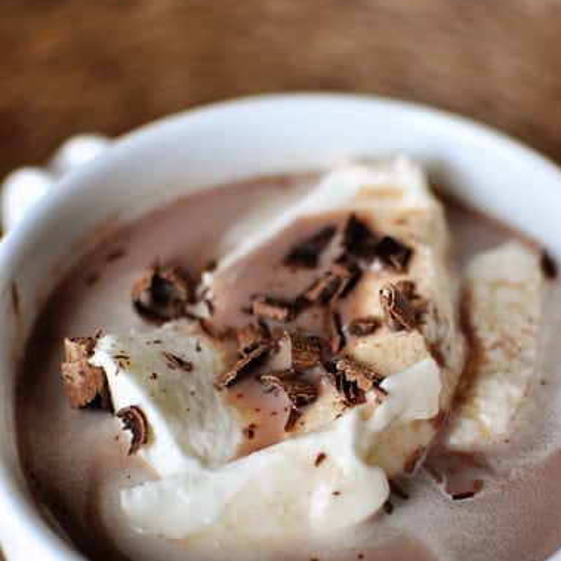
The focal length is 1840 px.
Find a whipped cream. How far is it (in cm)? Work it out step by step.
Position in the image: (330, 430)
Edge pixels: (122, 501), (535, 252)
Size in pixels = √((535 - 122)² + (501 - 252)²) = 482 px
True size ≈ 6.8 cm
Distance = focal length · true size / size in pixels = 1840 · 6.8 / 482 = 26.0 cm
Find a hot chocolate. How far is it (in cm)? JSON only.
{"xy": [424, 505], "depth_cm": 25.2}
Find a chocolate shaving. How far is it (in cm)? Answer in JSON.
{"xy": [83, 375], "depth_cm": 26.0}
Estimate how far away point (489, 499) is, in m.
0.254
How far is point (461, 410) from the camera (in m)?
0.265
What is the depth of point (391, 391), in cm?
25.3
